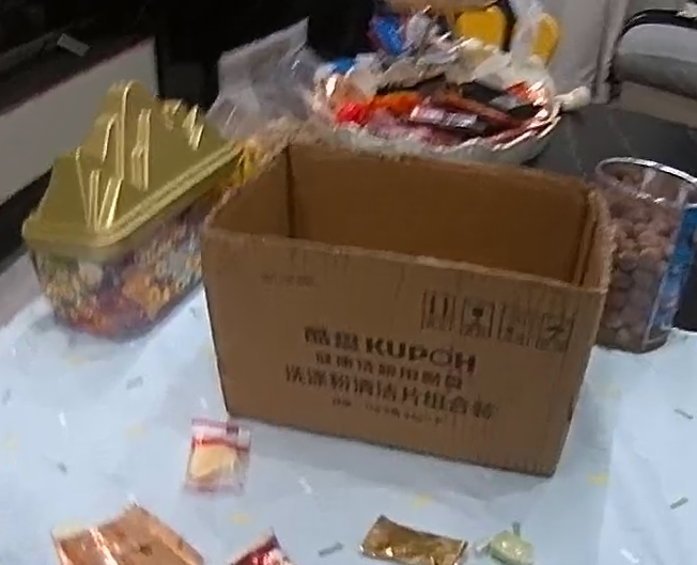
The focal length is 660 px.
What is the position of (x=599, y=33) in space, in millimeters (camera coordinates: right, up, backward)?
(952, 1062, -2426)

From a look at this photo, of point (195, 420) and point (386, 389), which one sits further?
point (195, 420)

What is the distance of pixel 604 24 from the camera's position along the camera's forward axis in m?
2.400

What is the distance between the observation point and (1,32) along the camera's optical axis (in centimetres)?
163.1

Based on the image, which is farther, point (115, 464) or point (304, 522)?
point (115, 464)

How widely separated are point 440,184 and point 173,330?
0.840 ft

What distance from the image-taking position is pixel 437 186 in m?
0.478

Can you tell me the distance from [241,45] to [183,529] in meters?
2.053

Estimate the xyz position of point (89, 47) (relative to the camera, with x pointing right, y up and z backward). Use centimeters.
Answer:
(-78.6, 73.6, -179.9)

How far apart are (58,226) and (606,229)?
1.371 ft

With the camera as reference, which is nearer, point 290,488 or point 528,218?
point 290,488

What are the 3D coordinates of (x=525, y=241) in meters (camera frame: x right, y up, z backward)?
(0.129, 0.032, -0.476)

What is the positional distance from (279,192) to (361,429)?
18.9 cm

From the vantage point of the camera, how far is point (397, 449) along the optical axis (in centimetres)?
43.4

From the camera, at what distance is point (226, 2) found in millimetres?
2008

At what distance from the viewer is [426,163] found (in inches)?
18.64

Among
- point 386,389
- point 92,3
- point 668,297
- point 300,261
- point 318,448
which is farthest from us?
point 92,3

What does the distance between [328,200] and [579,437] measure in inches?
10.21

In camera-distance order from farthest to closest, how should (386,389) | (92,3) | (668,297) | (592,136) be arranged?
(92,3), (592,136), (668,297), (386,389)

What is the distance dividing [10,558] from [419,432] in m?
0.287

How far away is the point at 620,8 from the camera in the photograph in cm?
233.8

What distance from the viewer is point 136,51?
1.747 m

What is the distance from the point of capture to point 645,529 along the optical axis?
36.5 cm
